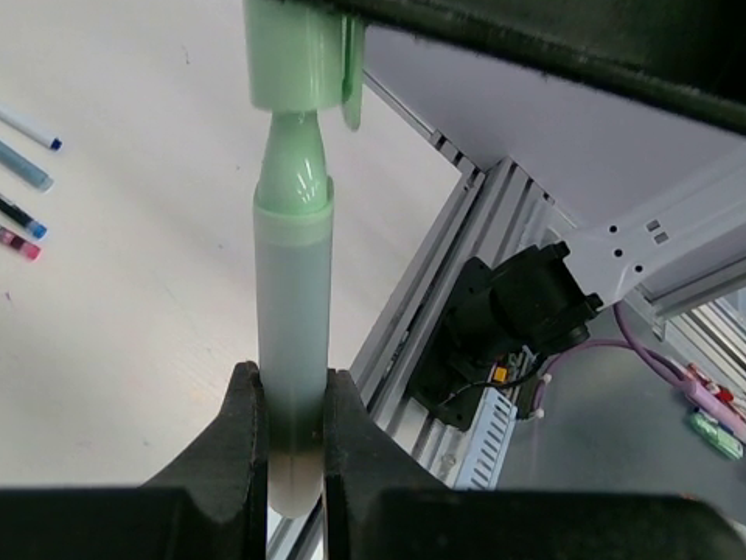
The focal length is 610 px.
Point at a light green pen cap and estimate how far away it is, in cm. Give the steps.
Location: (305, 50)
Endpoints: (247, 43), (361, 67)
Span in pixels = √((361 − 247)² + (67 − 43)²) = 116 px
Actual span ≈ 1.8 cm
Depth = focal length × actual span / span in pixels = 610 × 1.8 / 116 = 9.5 cm
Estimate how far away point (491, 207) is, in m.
0.73
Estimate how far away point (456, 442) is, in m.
0.54
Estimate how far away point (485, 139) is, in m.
0.79
